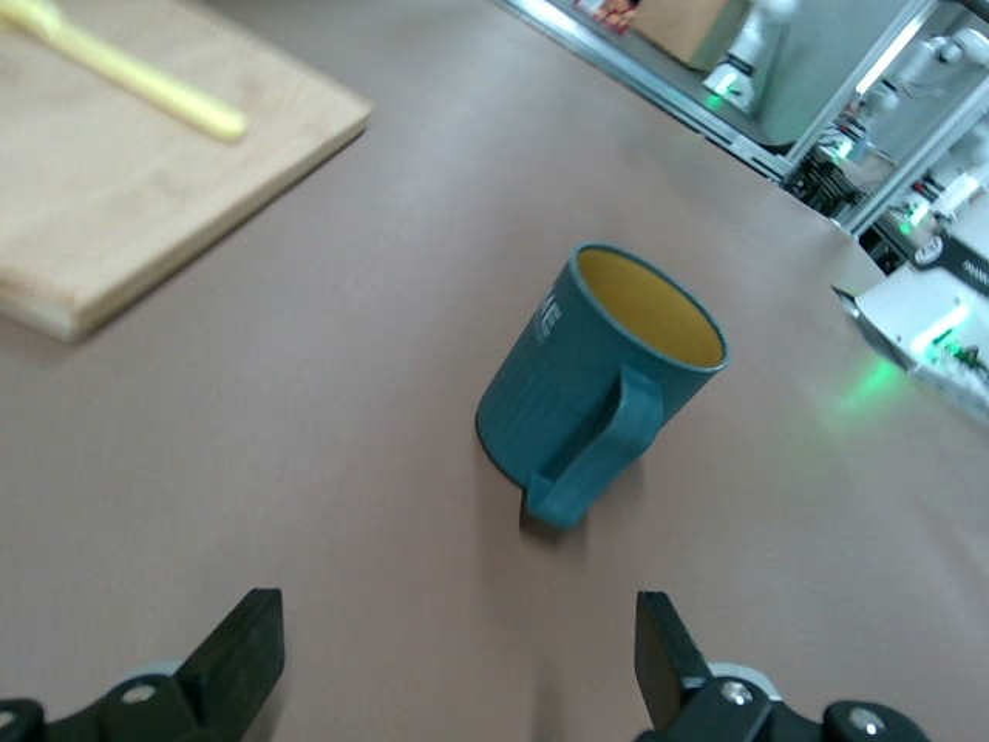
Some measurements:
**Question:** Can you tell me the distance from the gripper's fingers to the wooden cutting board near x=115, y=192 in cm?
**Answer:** 23.3 centimeters

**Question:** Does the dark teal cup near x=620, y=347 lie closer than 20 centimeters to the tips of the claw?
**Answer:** yes

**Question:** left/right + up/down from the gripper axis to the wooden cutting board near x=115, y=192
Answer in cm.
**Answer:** 15.8 centimeters left, then 13.4 centimeters up

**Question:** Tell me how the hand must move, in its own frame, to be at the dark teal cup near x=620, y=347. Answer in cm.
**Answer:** 5.6 centimeters right, then 6.8 centimeters up, then 6.7 centimeters forward

